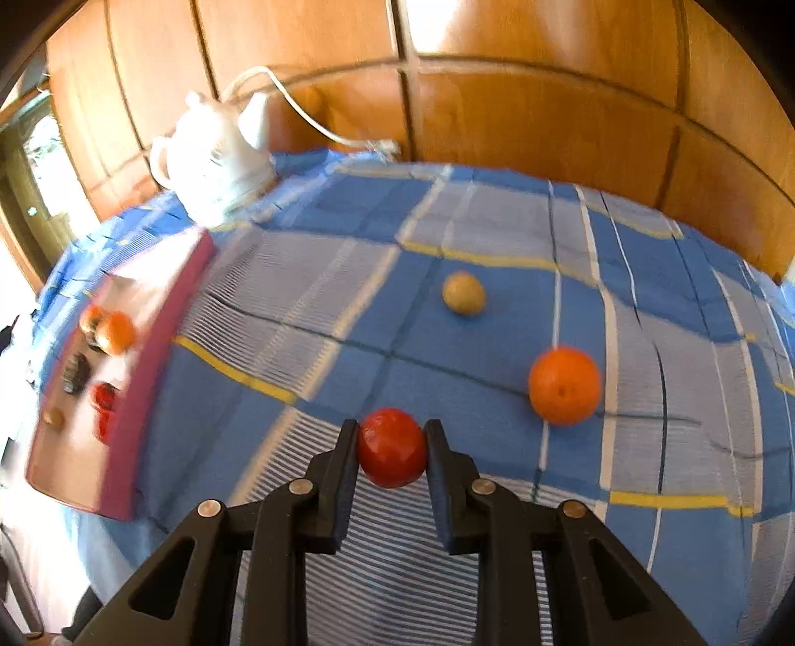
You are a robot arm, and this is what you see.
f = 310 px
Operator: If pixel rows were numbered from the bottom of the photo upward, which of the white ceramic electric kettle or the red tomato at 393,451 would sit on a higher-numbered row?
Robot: the white ceramic electric kettle
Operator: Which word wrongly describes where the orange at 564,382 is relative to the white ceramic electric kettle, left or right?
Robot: left
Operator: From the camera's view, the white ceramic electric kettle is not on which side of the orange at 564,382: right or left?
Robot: right
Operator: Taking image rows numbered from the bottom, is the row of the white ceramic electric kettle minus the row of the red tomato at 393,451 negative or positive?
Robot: positive
